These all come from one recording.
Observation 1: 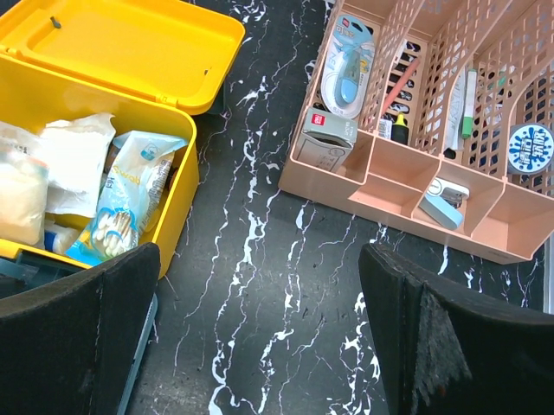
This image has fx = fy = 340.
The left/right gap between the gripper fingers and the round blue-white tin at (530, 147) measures 33 cm right.
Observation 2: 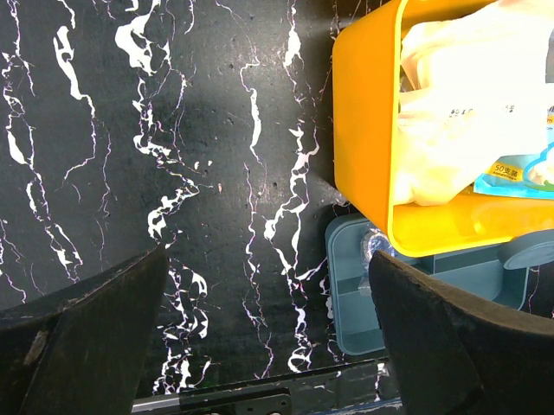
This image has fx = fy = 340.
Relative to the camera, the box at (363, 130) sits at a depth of 23 cm.
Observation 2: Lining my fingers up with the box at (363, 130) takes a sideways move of 6 cm right.
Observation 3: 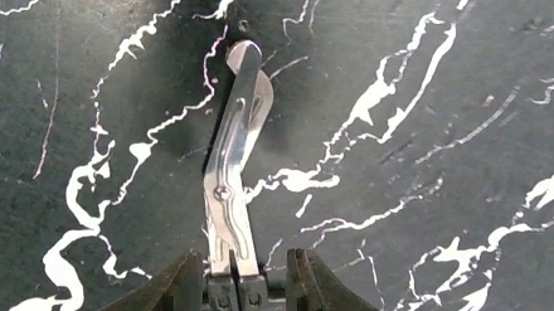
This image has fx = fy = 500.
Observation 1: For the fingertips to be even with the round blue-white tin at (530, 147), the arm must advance 24 cm.
